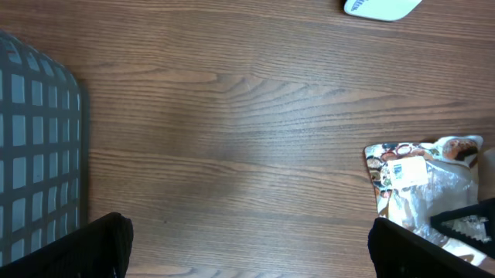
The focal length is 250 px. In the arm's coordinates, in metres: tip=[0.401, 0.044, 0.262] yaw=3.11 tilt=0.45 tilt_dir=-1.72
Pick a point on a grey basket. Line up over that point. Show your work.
Grey basket: pixel (43, 96)
Where the gripper would land: (237, 161)
Error right in the image ≈ -0.187 m
Error up in the image ≈ 0.073 m
Image right, in the arm's axes = (cos(yaw), sin(yaw)) = (cos(3.11), sin(3.11)) = (-1.000, 0.032)
Image up, in the arm's axes = (-sin(yaw), cos(yaw)) = (-0.032, -1.000)
Move = error right × image right + error up × image up = -0.187 × (-1.000, 0.032) + 0.073 × (-0.032, -1.000) = (0.185, -0.079) m
New position = tip + move = (0.401, 0.044) + (0.185, -0.079) = (0.586, -0.035) m
Distance to move = √(0.185² + (-0.079)²) = 0.201 m
Already lined up (within 0.02 m)? 0.201 ≥ 0.02, so no
